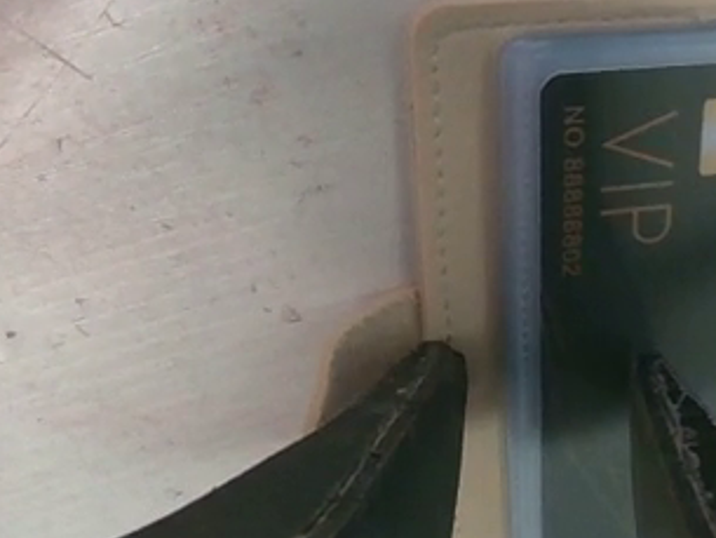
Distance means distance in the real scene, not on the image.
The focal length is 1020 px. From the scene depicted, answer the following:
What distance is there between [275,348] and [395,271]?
21 mm

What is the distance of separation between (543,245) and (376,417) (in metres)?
0.040

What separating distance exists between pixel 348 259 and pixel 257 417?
0.030 metres

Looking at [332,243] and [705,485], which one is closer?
[705,485]

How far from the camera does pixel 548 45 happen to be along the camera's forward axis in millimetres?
128

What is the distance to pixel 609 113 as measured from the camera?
0.128 meters

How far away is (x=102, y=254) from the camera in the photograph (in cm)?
14.6

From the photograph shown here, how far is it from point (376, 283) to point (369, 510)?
64 millimetres

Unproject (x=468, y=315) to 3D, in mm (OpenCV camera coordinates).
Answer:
(16, 7, 147)

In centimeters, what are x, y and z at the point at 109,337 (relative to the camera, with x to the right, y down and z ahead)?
(-3.3, 0.9, 15.2)

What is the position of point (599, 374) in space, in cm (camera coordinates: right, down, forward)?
(3.6, 1.6, 15.0)

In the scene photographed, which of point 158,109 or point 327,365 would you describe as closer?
point 158,109

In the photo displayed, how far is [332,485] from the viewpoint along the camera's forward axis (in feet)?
0.309

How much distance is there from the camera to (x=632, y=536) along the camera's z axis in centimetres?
16.7

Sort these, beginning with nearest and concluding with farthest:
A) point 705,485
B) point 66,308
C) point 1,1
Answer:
point 705,485
point 1,1
point 66,308

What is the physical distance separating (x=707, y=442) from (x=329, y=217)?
6.5cm

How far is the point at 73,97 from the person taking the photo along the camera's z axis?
134 mm

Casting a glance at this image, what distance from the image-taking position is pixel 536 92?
12.8 centimetres

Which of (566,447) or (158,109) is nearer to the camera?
(158,109)

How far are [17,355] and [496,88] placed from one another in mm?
76

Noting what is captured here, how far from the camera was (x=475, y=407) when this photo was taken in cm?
15.5

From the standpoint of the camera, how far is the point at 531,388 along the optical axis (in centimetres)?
14.9

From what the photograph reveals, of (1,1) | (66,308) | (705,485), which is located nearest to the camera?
(705,485)
